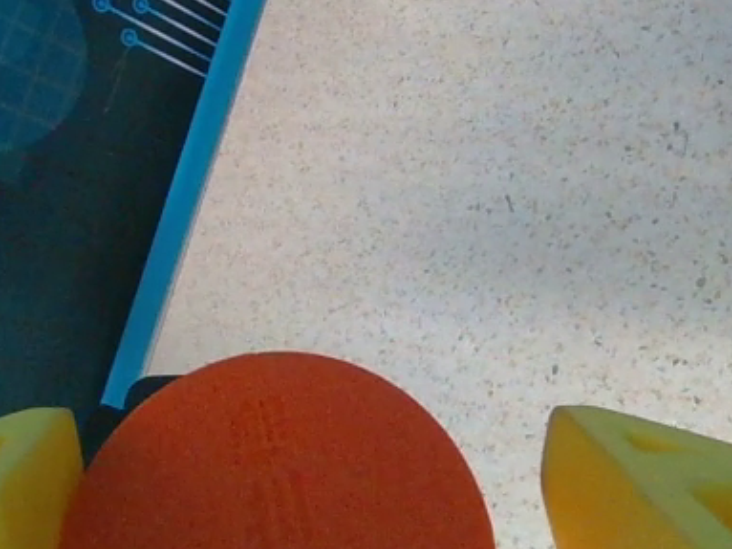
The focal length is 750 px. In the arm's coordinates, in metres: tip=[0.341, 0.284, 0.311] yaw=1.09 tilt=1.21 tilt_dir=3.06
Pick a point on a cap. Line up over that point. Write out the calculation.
Cap: pixel (278, 486)
Going straight down, the gripper lands at: (310, 446)
Error right in the picture: about 0.000 m
Error up in the picture: about -0.006 m
Picture right, in the arm's axes = (cos(yaw), sin(yaw)) = (cos(1.09), sin(1.09)) = (0.462, 0.887)
Picture up, in the arm's axes = (-sin(yaw), cos(yaw)) = (-0.887, 0.462)
Move = error right * picture right + error up * picture up = 0.000 * (0.462, 0.887) + (-0.006) * (-0.887, 0.462) = (0.005, -0.003) m
Goal = tip + move = (0.341, 0.284) + (0.005, -0.003) = (0.346, 0.281) m
Length of the move = sqrt(0.005^2 + (-0.003)^2) = 0.006 m
Lined up already (within 0.02 m)? 0.006 < 0.02, so yes
